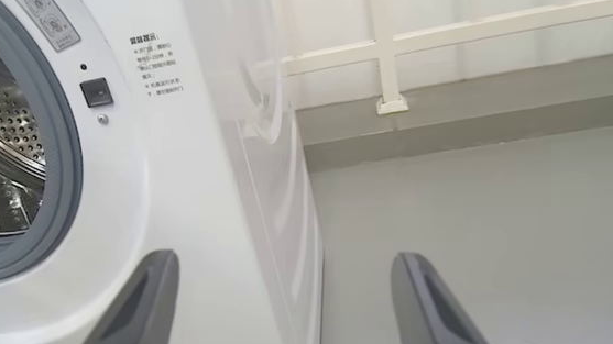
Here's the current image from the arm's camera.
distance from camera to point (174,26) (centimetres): 37.8
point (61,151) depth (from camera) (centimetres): 44.6
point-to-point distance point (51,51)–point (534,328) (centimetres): 66.1
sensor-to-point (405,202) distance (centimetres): 106.9
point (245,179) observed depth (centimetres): 46.1
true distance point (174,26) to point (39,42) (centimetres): 11.6
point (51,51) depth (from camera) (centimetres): 40.8
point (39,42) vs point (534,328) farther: point (534,328)
